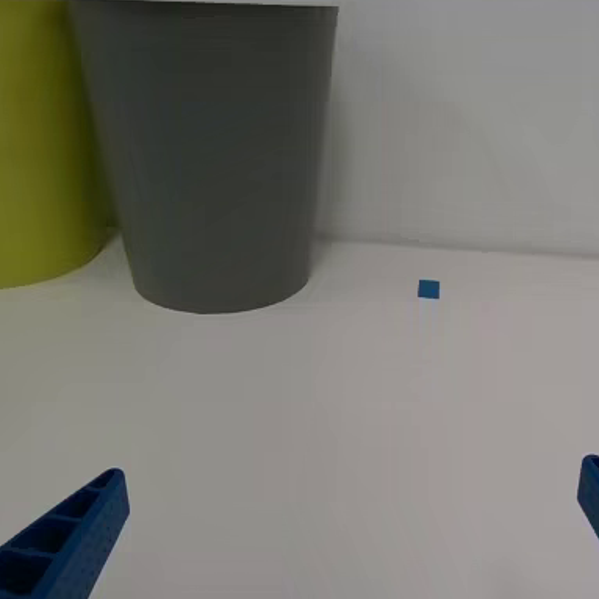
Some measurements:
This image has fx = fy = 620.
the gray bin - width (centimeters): 16.0
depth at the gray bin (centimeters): 42.5
